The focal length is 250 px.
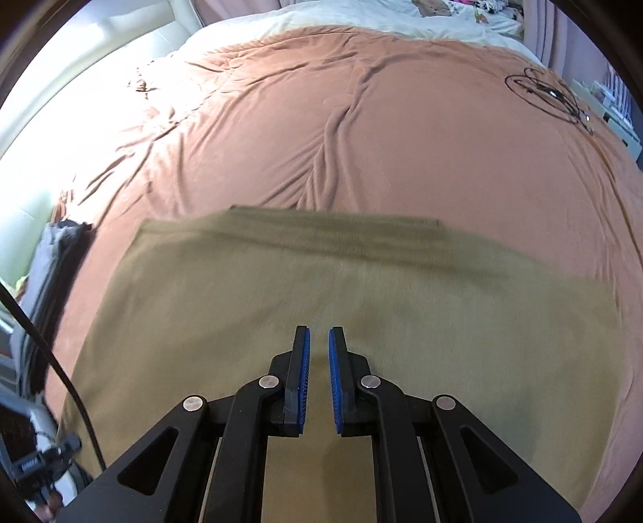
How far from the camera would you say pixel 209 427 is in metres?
0.07

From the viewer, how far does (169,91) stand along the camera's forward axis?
19.09 inches

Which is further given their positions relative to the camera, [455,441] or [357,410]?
[357,410]

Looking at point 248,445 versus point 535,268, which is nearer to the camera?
point 248,445

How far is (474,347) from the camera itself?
0.16 meters

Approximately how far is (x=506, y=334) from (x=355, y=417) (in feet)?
0.53

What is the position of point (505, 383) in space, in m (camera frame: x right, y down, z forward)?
(0.142, 0.085, 0.139)

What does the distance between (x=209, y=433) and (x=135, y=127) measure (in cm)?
69.5

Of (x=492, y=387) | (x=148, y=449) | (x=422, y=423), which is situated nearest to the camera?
(x=148, y=449)

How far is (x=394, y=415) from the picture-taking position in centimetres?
6.6

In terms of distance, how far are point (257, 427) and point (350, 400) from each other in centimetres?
3.2

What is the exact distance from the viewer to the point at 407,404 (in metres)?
0.07

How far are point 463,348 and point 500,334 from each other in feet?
0.12

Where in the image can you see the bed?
(401,133)

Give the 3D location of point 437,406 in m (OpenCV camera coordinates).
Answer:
(0.040, 0.045, 0.069)

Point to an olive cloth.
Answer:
[321, 290]

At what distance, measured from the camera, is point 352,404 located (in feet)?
0.25

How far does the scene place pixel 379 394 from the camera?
0.248 feet

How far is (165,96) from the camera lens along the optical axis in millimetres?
480
